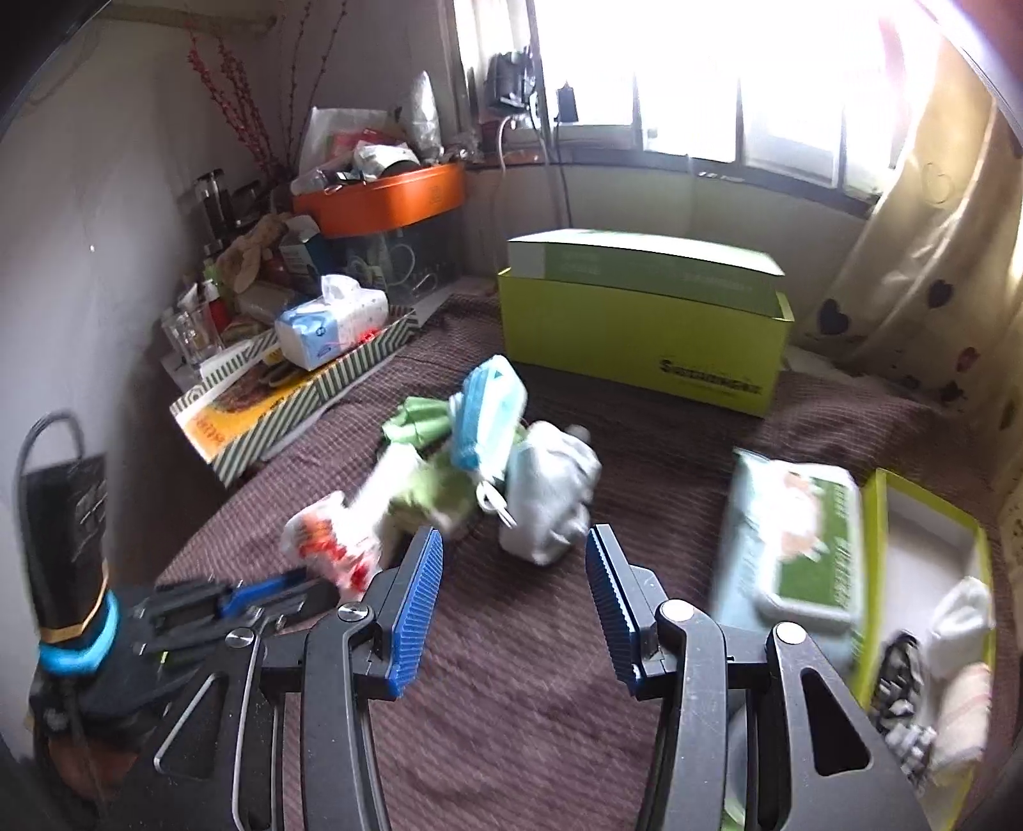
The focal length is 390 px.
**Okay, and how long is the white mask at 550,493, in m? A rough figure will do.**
0.09 m

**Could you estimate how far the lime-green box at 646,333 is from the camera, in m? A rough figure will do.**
0.32 m

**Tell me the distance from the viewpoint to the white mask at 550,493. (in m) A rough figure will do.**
0.23 m

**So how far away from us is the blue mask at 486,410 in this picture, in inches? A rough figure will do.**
10 in

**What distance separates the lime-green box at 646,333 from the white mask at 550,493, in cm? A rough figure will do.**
18 cm

